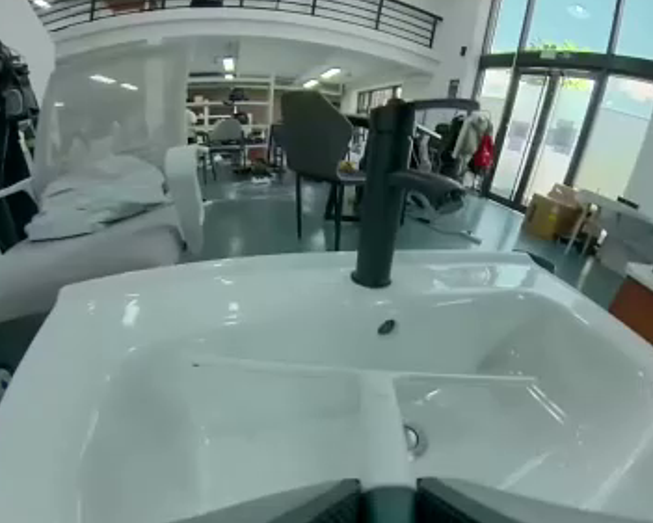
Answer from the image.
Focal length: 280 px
<question>How much distance lies between point column 622, row 250 and point column 235, row 214, point to point?
A: 814 cm
B: 1764 cm
C: 375 cm</question>
<answer>C</answer>
<question>Could you check which is nearer to the camera, point column 622, row 250 or point column 253, row 278?
A: point column 622, row 250
B: point column 253, row 278</question>
<answer>B</answer>
<question>From the camera, how far is point column 380, row 291?
A: 14 cm
B: 30 cm
C: 20 cm</question>
<answer>B</answer>
<question>From the camera's point of view, is point column 453, row 229 or point column 371, row 149 farther away?
A: point column 453, row 229
B: point column 371, row 149</question>
<answer>A</answer>
<question>Which of point column 235, row 214 or point column 365, row 270 is the shorter distance from the camera?
A: point column 235, row 214
B: point column 365, row 270</question>
<answer>B</answer>
